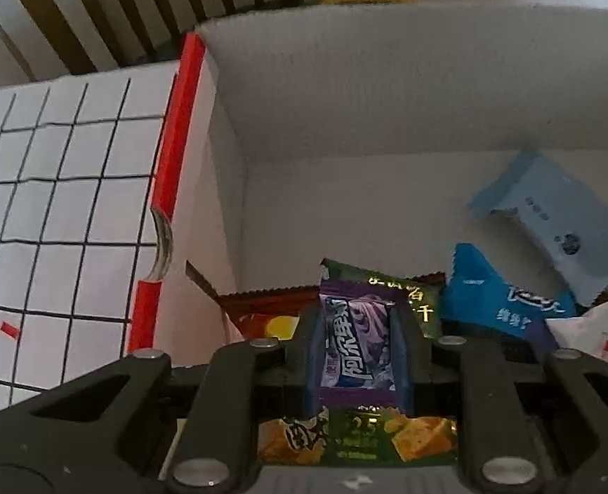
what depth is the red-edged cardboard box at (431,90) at Roughly 0.250 m from the viewpoint.
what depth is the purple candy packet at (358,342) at Roughly 0.142 m from the viewpoint.
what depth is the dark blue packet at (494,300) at Roughly 0.208 m from the viewpoint.
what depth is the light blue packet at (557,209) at Roughly 0.252 m from the viewpoint.
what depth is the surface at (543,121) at Roughly 0.262 m from the viewpoint.
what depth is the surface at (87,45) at Roughly 0.760 m from the viewpoint.
